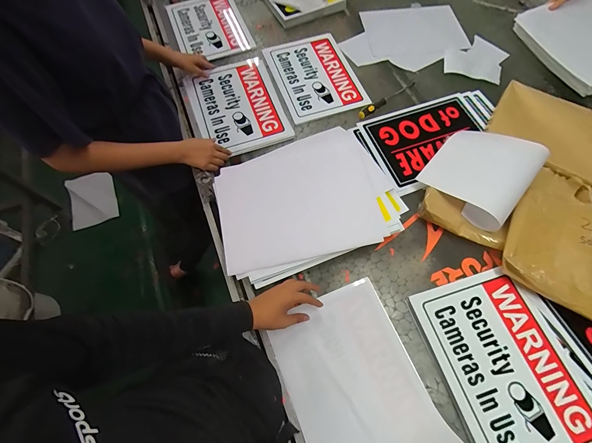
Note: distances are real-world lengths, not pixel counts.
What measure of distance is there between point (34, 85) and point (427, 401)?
899 millimetres

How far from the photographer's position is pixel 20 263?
1.553 meters

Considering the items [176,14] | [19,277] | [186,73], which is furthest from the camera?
[19,277]

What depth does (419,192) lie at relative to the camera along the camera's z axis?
77.7 centimetres

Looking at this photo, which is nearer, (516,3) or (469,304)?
(469,304)

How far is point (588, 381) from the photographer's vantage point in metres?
0.580

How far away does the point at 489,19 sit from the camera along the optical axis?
108.4 centimetres

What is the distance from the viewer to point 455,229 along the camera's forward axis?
69.1cm

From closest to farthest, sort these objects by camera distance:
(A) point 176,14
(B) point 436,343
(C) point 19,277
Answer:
(B) point 436,343
(A) point 176,14
(C) point 19,277

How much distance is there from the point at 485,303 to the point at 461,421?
24.1cm

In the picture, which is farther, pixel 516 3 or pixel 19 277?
pixel 19 277

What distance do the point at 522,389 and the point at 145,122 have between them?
3.374 ft

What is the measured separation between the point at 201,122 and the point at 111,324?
0.637 meters

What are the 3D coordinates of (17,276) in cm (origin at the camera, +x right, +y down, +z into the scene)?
(-147.7, 29.3, 152.6)

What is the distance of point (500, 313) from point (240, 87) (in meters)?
0.941

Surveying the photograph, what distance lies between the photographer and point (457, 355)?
59.6 centimetres

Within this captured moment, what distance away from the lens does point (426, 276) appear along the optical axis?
2.222ft

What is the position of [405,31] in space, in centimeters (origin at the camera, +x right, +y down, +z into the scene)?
(39.9, -69.0, 104.3)

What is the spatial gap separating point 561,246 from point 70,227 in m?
2.178

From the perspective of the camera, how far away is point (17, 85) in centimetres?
48.5

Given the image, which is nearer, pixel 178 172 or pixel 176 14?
pixel 178 172

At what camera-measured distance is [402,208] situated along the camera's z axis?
2.240 feet

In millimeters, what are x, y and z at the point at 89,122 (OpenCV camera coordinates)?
(-461, -222, 642)
